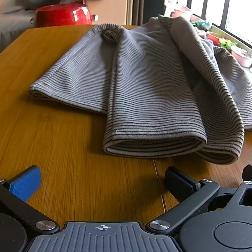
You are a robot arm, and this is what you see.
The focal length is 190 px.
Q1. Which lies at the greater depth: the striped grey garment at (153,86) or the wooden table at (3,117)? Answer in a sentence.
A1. From the camera's viewpoint, the farther of the striped grey garment at (153,86) and the wooden table at (3,117) is the striped grey garment.

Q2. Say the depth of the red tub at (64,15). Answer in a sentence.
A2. The red tub at (64,15) has a depth from the camera of 63.4 cm.

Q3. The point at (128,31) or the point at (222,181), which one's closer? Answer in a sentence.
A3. In the depth comparison of the point at (222,181) and the point at (128,31), the closer one is the point at (222,181).

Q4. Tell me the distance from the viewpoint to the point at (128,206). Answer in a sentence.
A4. In this image, the depth of the point at (128,206) is roughly 13.7 cm.

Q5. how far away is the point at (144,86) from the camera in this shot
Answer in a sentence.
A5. In camera coordinates, the point at (144,86) has a depth of 23.3 cm.

